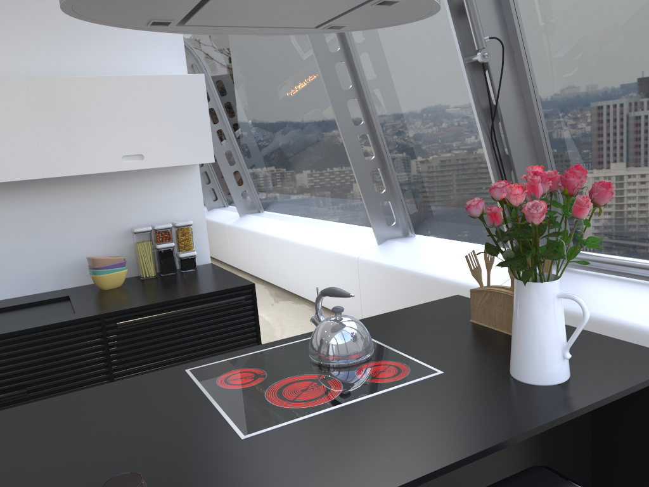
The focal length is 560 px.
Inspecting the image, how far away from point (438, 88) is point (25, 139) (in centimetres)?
250

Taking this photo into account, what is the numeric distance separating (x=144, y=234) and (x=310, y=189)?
118 inches

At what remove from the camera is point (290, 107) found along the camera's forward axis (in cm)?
572

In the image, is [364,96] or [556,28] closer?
[556,28]

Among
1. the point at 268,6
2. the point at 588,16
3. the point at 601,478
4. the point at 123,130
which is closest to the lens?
the point at 268,6

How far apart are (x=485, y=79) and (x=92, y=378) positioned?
8.46ft

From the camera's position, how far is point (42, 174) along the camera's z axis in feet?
9.67

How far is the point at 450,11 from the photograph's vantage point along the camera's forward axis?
2.95m

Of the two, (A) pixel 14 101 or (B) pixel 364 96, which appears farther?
(B) pixel 364 96

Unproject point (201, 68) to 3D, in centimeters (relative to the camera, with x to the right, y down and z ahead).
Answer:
(-160, -228, 731)

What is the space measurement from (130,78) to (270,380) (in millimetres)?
2109

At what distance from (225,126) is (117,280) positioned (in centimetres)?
466

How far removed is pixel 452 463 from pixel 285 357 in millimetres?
820

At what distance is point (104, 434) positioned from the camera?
1.49m

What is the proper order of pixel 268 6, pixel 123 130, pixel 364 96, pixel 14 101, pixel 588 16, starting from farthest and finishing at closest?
pixel 364 96, pixel 123 130, pixel 14 101, pixel 588 16, pixel 268 6

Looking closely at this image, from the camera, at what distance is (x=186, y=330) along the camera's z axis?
9.61 ft

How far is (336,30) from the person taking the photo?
75.6 inches

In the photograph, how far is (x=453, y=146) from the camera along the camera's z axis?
387 centimetres

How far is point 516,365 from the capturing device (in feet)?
5.20

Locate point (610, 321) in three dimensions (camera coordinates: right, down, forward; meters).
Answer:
(1.35, 0.37, 2.65)

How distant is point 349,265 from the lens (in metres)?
4.81

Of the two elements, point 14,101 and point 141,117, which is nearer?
point 14,101

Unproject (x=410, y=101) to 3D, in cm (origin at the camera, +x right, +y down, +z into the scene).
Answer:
(62, -102, 405)
